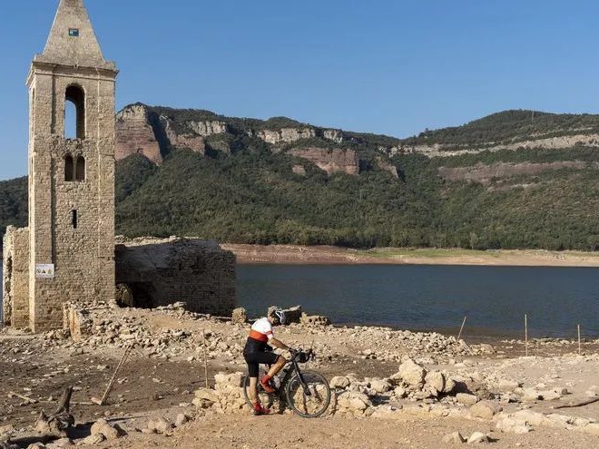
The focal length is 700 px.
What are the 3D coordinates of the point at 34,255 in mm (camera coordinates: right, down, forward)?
(-8417, 980, 22339)

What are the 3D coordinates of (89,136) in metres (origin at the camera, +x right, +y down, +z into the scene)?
(-6.86, -2.87, 23.01)

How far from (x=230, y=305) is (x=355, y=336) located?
8578 mm

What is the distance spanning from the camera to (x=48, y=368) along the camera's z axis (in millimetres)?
16851

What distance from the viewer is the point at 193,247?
28052 millimetres

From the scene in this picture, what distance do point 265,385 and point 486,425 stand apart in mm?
3046

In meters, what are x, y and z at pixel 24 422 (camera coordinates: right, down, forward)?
(-4.50, 3.24, 11.54)

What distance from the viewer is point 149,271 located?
2663 centimetres

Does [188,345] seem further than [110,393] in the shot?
Yes

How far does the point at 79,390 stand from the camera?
559 inches

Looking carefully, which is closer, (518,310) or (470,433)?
(470,433)

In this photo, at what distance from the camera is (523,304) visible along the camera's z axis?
154ft

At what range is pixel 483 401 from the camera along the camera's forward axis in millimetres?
9903

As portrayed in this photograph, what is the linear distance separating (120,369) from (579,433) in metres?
10.6

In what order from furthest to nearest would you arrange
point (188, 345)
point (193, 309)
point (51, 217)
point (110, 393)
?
point (193, 309)
point (51, 217)
point (188, 345)
point (110, 393)

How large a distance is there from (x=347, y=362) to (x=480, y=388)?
5.39 metres

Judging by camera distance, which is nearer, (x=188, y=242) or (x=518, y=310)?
(x=188, y=242)

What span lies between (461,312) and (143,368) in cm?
2803

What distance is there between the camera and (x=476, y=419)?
9.46m

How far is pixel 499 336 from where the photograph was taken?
30.5m

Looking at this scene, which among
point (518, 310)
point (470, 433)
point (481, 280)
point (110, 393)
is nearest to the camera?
point (470, 433)

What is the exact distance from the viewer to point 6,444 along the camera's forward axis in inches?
361

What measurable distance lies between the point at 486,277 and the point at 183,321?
61.4 m
